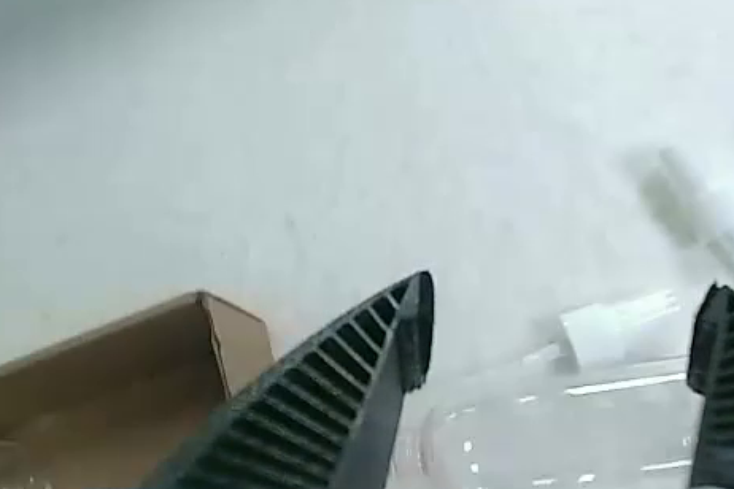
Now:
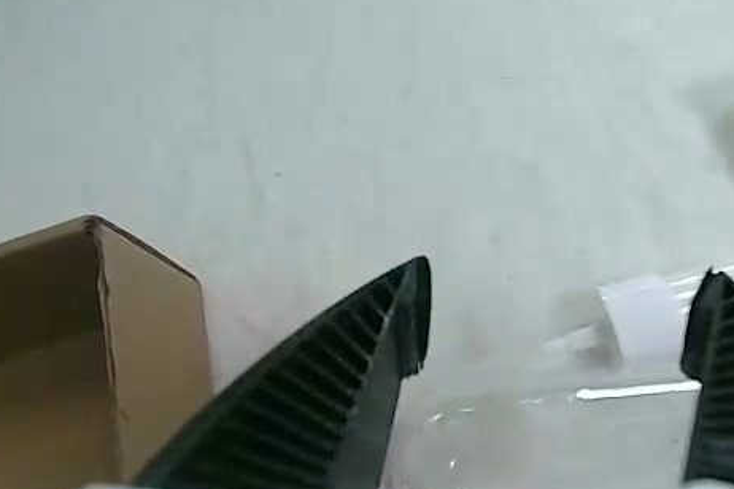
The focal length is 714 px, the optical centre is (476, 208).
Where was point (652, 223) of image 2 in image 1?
[597, 263]
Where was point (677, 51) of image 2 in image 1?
[611, 127]
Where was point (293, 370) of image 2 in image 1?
on the gripper
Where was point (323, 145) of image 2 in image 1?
[346, 210]
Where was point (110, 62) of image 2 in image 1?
[165, 146]
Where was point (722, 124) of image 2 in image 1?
[643, 187]
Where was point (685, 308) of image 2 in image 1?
[622, 326]
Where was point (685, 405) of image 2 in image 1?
[624, 395]
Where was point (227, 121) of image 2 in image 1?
[269, 193]
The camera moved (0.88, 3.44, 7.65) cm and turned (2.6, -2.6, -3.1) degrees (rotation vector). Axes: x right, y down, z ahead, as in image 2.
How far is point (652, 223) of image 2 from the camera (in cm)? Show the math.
Match in image 1: (597, 263)
Lens distortion: small
Without the rotation = (597, 263) rotated by (-2.6, 2.6, 3.1) degrees = (627, 304)
Parallax in y = 304 - 223 = 81 px
Pixels from centre = 304 - 208 = 96 px
Depth = (focal length * move down - pixels from centre * move ahead) / parallax = (714 * 3.44 - 96 * 7.65) / 81 = (2456.16 - 734.4) / 81 = 1721.76 / 81 = 21.3 cm
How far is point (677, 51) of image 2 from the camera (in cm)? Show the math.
Match in image 1: (611, 127)
Lens distortion: small
Without the rotation = (611, 127) rotated by (-2.6, 2.6, 3.1) degrees = (648, 167)
Parallax in y = 167 - 51 = 116 px
Pixels from centre = 167 - 208 = -41 px
Depth = (focal length * move down - pixels from centre * move ahead) / parallax = (714 * 3.44 - (-41) * 7.65) / 116 = (2456.16 - (-313.65)) / 116 = 2769.81 / 116 = 23.9 cm
